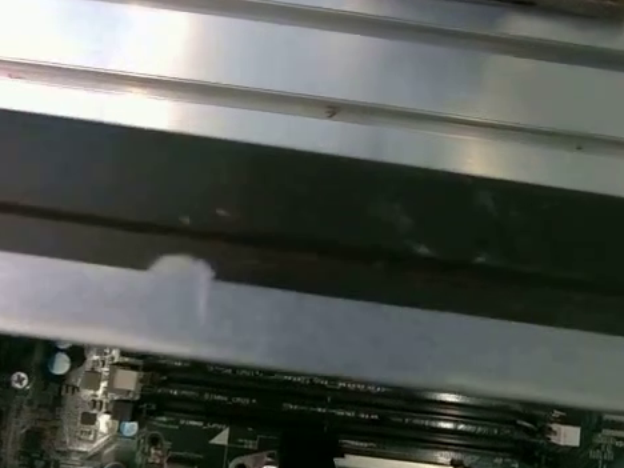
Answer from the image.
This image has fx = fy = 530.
Question: How far apart are pixel (250, 31) and pixel (514, 75) in real space, point to point (m)? Roughly is fine.
Answer: 0.12 metres

Question: Tell me how far into the scene pixel (250, 31) sits, measured from the camera. Measure in m. Roughly is fine.
Answer: 0.24 metres

Question: How far from pixel (282, 135) is pixel (195, 431) (m)? Roughly is fine.
Answer: 0.13 metres

Question: How far is pixel (463, 86) to pixel (271, 452) (m)? Roughly is fine.
Answer: 0.18 metres

Question: which is deeper pixel (271, 452) or pixel (514, 75)
Answer: pixel (514, 75)

Question: In terms of depth, which comes first from the camera: pixel (463, 86) or pixel (304, 346)?
Answer: pixel (304, 346)

